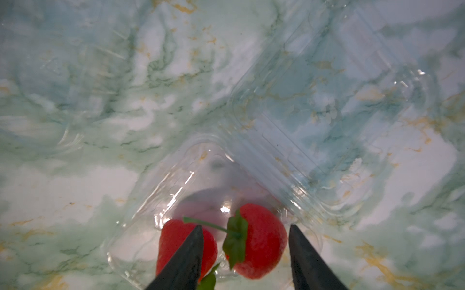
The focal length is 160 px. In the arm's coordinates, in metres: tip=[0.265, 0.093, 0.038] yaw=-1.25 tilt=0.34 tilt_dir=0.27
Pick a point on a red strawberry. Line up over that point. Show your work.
Red strawberry: at (176, 230)
Where the gripper would land: (240, 227)
Offset right in the picture ≈ -0.043 m
Offset up in the picture ≈ -0.008 m
Picture right, in the arm's axes = (cos(yaw), sin(yaw)) = (cos(-1.25), sin(-1.25)) = (0.315, -0.949)
Picture up, in the arm's axes = (-sin(yaw), cos(yaw)) = (0.949, 0.315)
Move = offset right × picture right + offset up × picture up = -0.043 × (0.315, -0.949) + (-0.008) × (0.949, 0.315) = (-0.021, 0.038) m
Target = tip + move = (0.265, 0.093) + (-0.021, 0.038) = (0.244, 0.131) m
Distance to move = √((-0.021)² + 0.038²) = 0.043 m
Lined up to begin with (within 0.02 m)? 0.043 ≥ 0.02, so no
